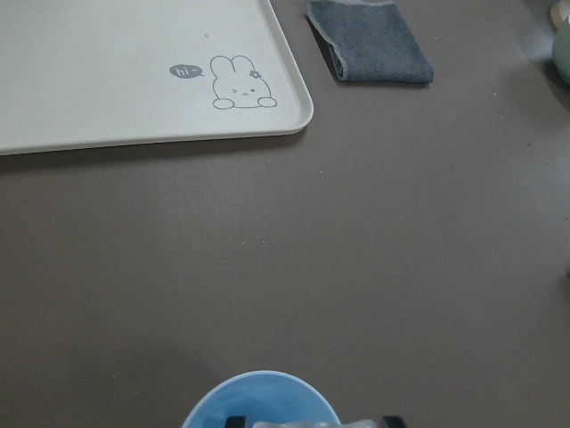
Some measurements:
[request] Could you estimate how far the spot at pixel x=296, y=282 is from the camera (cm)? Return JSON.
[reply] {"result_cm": 30}
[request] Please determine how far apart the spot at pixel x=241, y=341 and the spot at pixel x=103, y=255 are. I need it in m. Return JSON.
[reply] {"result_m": 0.10}
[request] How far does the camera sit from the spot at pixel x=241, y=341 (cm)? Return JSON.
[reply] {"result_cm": 27}
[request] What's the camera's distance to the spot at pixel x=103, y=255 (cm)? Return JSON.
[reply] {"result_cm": 27}
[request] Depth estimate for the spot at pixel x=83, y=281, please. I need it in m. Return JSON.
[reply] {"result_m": 0.25}
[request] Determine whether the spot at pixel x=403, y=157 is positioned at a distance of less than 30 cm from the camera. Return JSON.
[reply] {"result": false}
